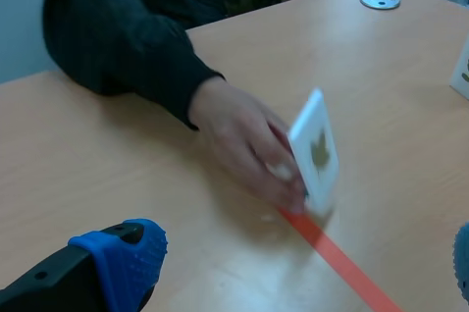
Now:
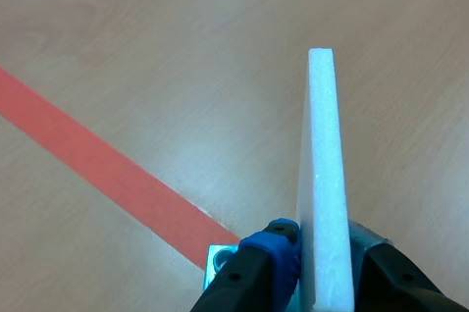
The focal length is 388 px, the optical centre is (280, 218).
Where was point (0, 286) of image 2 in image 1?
[227, 216]
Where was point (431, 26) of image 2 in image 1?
[430, 155]
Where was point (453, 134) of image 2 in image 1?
[423, 204]
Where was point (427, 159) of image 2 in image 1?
[407, 211]
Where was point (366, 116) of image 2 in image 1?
[385, 188]
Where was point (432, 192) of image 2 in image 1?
[405, 224]
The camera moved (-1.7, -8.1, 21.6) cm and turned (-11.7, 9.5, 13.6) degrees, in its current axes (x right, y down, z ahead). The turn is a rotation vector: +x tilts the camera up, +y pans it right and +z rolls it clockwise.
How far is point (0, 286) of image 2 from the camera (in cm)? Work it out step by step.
Same point in image 1: (227, 216)
Lens distortion: small
Without the rotation = (227, 216) rotated by (11.7, -9.5, -13.6) degrees = (149, 156)
Parallax in x = 149 - 0 = 149 px
Pixels from centre = 149 - 280 = -131 px
Depth = (focal length · move right - pixels from centre · move ahead) / parallax = (388 · (-1.7) - (-131) · 21.6) / 149 = (-659.6 - (-2829.6)) / 149 = 2170 / 149 = 14.6 cm
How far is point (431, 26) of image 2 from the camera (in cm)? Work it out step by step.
Same point in image 1: (430, 155)
Lens distortion: small
Without the rotation = (430, 155) rotated by (11.7, -9.5, -13.6) degrees = (339, 48)
Parallax in x = 339 - 431 = -92 px
Pixels from centre = 339 - 280 = 59 px
Depth = (focal length · move right - pixels from centre · move ahead) / parallax = (388 · (-1.7) - 59 · 21.6) / (-92) = (-659.6 - 1274.4) / (-92) = -1934 / (-92) = 21.0 cm
